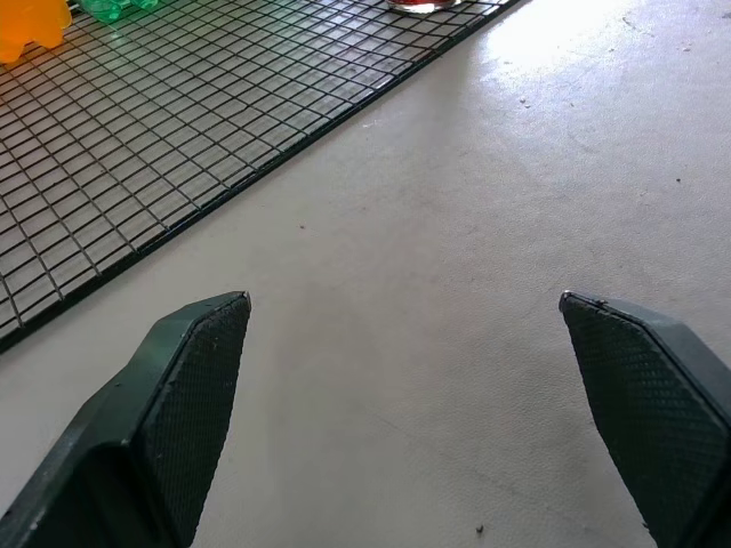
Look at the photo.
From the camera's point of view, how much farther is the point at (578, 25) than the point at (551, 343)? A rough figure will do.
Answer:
My estimate is 88 mm.
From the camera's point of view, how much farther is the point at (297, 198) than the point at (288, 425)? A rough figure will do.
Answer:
My estimate is 49 mm.
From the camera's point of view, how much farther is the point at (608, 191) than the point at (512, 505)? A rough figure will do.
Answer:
My estimate is 53 mm.
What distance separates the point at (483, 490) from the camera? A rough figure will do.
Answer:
The point at (483, 490) sits about 92 mm away.
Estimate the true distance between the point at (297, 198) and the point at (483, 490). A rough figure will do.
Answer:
Roughly 105 mm.
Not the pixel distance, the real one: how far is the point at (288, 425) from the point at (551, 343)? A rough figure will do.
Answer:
About 67 mm apart.
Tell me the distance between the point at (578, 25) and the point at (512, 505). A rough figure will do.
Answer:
203 mm or so.
